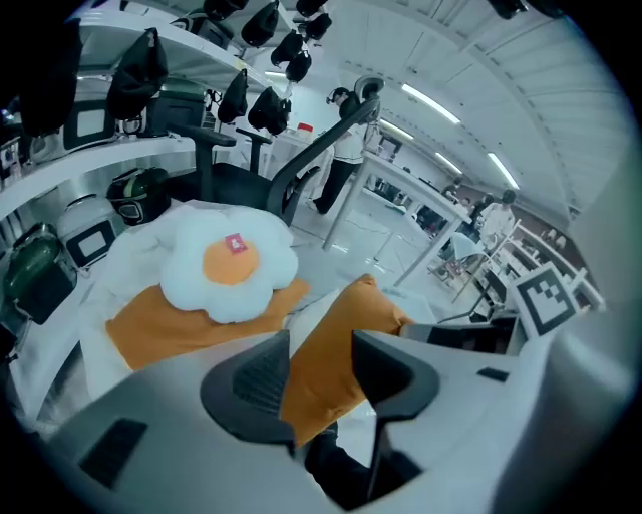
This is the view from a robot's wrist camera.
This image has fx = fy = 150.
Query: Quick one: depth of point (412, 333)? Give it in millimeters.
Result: approximately 141 mm
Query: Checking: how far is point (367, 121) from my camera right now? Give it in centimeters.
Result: approximately 50.2 cm
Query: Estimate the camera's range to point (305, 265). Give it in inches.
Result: approximately 21.8 in
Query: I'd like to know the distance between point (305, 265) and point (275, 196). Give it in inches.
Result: approximately 11.0 in
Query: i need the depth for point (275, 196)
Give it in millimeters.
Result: approximately 525 mm
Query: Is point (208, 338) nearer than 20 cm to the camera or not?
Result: no
